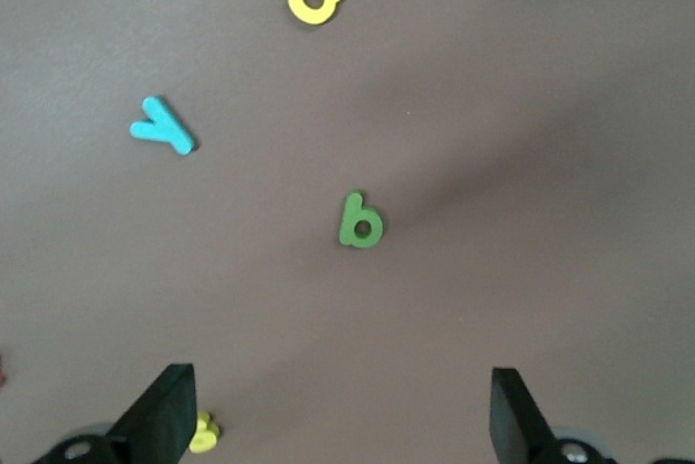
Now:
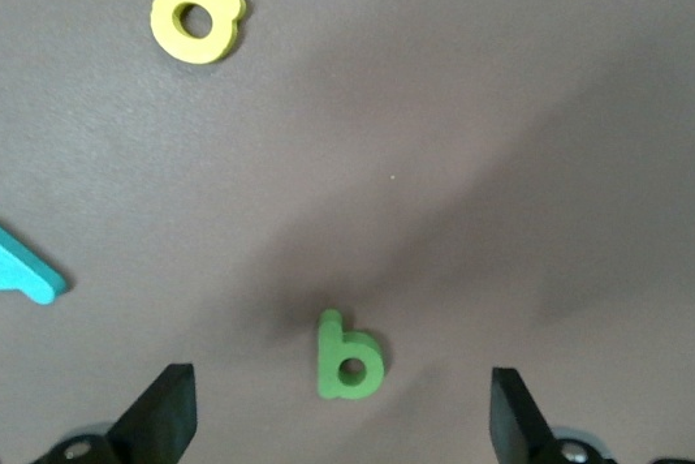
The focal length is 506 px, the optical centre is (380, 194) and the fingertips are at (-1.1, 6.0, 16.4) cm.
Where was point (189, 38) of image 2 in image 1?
[308, 8]
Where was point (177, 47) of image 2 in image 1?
[300, 12]
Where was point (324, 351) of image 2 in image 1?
[347, 213]
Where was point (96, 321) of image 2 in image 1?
[209, 171]
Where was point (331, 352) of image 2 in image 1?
[352, 215]
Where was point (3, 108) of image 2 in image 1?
[184, 29]
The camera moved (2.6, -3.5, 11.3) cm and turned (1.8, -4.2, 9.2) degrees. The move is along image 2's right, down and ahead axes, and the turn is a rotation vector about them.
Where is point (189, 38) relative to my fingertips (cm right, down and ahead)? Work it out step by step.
Same point in image 1: (308, 8)
Lens distortion: small
Without the rotation = (308, 8) rotated by (-1.8, 4.2, -9.2) degrees = (319, 38)
Disparity in x = 319 - 189 = 130 px
Pixels from centre = 319 - 380 = -61 px
Depth = (focal length · move right - pixels from centre · move ahead) / disparity = (506 · 2.6 - (-61) · 11.3) / 130 = (1315.6 - (-689.3)) / 130 = 2004.9 / 130 = 15.4 cm
Right of the camera = (x - centre x) · depth / focal length = (189 - 380) · 15.4 / 506 = -5.8 cm
Down from the camera = (y - centre y) · depth / focal length = (38 - 194) · 15.4 / 506 = -4.7 cm
Offset = (right, down, depth) - fingertips = (-5.8, -4.7, 15.4) - (-1.1, 6.0, 16.4) = (-4.7, -10.7, -1.0) cm
Would closing now pinch that exact spot? no
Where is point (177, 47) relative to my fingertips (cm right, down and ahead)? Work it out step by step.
Same point in image 1: (300, 12)
Lens distortion: small
Without the rotation = (300, 12) rotated by (-1.8, 4.2, -9.2) degrees = (312, 43)
Disparity in x = 312 - 177 = 135 px
Pixels from centre = 312 - 380 = -68 px
Depth = (focal length · move right - pixels from centre · move ahead) / disparity = (506 · 2.6 - (-68) · 11.3) / 135 = (1315.6 - (-768.4)) / 135 = 2084 / 135 = 15.4 cm
Right of the camera = (x - centre x) · depth / focal length = (177 - 380) · 15.4 / 506 = -6.2 cm
Down from the camera = (y - centre y) · depth / focal length = (47 - 194) · 15.4 / 506 = -4.5 cm
Offset = (right, down, depth) - fingertips = (-6.2, -4.5, 15.4) - (-1.1, 6.0, 16.4) = (-5.1, -10.5, -1.0) cm
Would closing now pinch that exact spot? no
